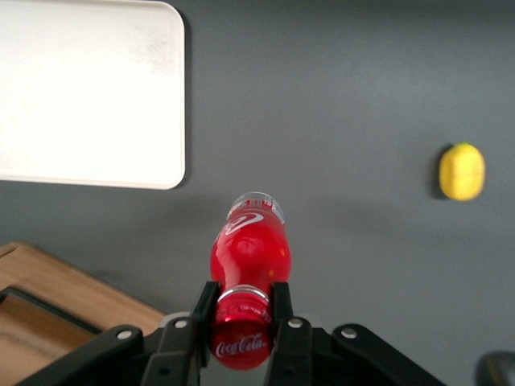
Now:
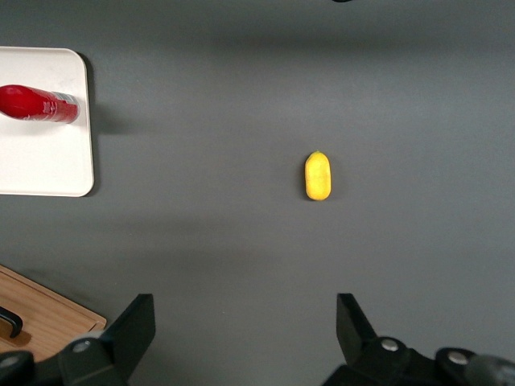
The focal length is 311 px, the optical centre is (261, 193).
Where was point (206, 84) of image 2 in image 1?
[333, 54]
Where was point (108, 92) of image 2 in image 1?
[209, 60]
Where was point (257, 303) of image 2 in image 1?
[364, 312]
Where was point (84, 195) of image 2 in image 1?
[174, 186]
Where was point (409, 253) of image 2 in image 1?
out of view
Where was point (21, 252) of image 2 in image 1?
[92, 252]
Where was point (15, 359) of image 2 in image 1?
on the gripper
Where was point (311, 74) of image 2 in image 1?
[464, 45]
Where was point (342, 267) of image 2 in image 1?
[466, 274]
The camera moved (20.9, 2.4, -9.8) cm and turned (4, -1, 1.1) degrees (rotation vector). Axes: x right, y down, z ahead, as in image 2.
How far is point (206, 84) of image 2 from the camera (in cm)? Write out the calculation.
Same point in image 1: (333, 54)
Lens distortion: small
Corrected for the turn = (333, 54) rotated by (-4, 1, -1.1) degrees = (334, 77)
Shift in x = 334 - 206 = 128 px
Pixels from centre = 334 - 261 = 73 px
Depth = (focal length * move right - pixels from centre * move ahead) / shift = (311 * 20.9 - 73 * (-9.8)) / 128 = (6499.9 - (-715.4)) / 128 = 7215.3 / 128 = 56.4 cm
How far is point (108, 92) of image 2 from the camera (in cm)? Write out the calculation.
Same point in image 1: (209, 60)
Lens distortion: small
Corrected for the turn = (209, 60) rotated by (-4, 1, -1.1) degrees = (214, 86)
Shift in x = 214 - 108 = 106 px
Pixels from centre = 214 - 261 = -47 px
Depth = (focal length * move right - pixels from centre * move ahead) / shift = (311 * 20.9 - (-47) * (-9.8)) / 106 = (6499.9 - 460.6) / 106 = 6039.3 / 106 = 57.0 cm
